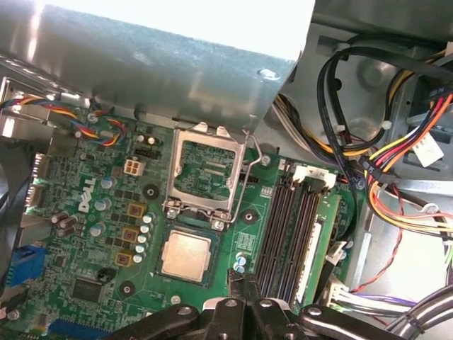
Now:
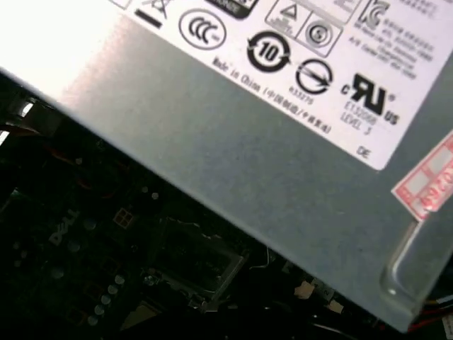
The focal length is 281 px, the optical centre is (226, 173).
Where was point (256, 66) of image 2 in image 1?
out of view
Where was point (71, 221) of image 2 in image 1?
[91, 188]
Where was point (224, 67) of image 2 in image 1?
out of view
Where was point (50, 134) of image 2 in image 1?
[46, 115]
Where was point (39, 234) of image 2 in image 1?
[69, 207]
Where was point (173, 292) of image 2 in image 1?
[194, 215]
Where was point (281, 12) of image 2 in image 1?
out of view
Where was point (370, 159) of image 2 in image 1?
out of view
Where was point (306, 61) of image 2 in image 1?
out of view
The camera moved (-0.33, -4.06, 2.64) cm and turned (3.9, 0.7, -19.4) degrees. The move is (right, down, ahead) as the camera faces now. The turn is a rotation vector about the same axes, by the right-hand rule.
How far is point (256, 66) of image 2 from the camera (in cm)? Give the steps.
In image 1: out of view, so can't triangulate
Depth by eye ≈ 4.4 cm
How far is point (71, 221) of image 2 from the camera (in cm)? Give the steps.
In image 1: (91, 188)
Lens distortion: small
Without the rotation = (91, 188) rotated by (-3.9, -0.7, 19.4) degrees = (86, 160)
Parallax in y = 160 − 221 = -61 px
Pixels from centre = 160 − 173 = -13 px
Depth = (focal length × move down − pixels from centre × move ahead) ÷ parallax = (281 × (-4.06) − (-13) × 2.64) ÷ (-61) = (-1140.86 − (-34.32)) ÷ (-61) = -1106.54 ÷ (-61) = 18.1 cm
